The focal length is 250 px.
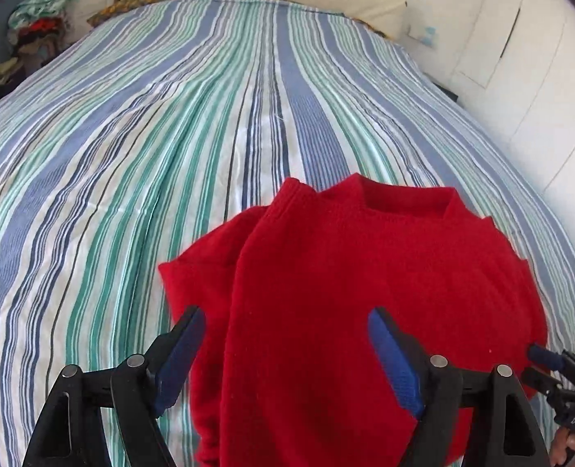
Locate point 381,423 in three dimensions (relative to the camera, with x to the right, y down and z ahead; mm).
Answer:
(56, 112, 111)

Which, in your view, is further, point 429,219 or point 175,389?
point 429,219

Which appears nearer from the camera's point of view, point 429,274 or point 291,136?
point 429,274

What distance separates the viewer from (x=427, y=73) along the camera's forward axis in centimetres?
134.4

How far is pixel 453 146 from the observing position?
1.445 feet

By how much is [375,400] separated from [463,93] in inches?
80.59

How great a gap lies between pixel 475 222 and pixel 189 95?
44.7 cm

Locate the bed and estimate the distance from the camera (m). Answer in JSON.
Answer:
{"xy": [125, 155], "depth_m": 0.228}

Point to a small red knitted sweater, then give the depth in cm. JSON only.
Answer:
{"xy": [354, 298], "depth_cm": 16.7}

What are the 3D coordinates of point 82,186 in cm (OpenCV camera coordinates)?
(-20.7, -5.0, 19.1)

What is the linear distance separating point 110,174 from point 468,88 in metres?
2.060

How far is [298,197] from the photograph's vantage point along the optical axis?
20.1cm

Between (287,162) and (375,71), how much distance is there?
0.757 m

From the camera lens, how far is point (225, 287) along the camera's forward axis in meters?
0.157

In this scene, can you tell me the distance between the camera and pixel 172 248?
177 mm

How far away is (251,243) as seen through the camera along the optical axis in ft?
0.564

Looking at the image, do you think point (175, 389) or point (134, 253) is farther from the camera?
point (134, 253)

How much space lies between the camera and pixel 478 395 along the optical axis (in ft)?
0.168

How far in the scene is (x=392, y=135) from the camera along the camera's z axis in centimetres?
35.4
